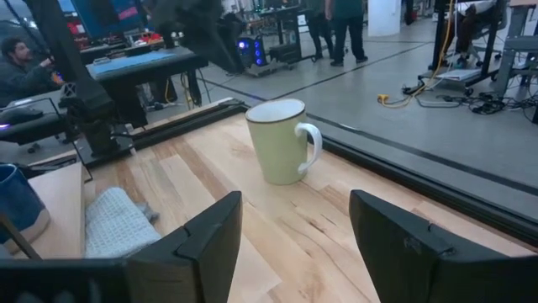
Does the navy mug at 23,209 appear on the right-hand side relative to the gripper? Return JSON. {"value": false}
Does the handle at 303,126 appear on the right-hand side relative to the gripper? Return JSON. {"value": true}
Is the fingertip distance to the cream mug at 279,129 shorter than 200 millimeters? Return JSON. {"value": false}
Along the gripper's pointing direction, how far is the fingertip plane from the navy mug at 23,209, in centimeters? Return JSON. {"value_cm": 19.2}
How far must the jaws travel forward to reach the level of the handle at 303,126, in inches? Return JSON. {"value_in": 11.2}
